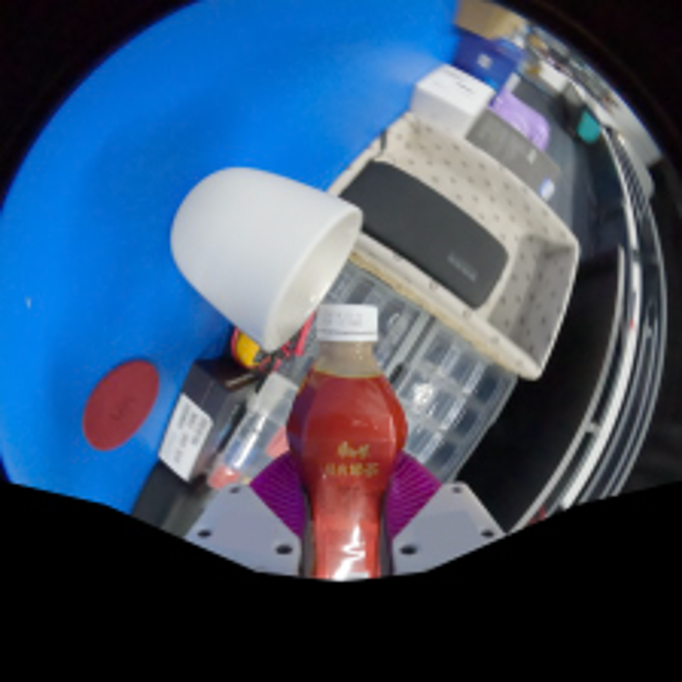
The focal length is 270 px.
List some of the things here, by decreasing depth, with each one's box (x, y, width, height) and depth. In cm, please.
- clear plastic organizer box: [280, 262, 238, 219], 36.6 cm
- black box: [158, 356, 101, 125], 23.2 cm
- white cup: [170, 167, 192, 186], 9.6 cm

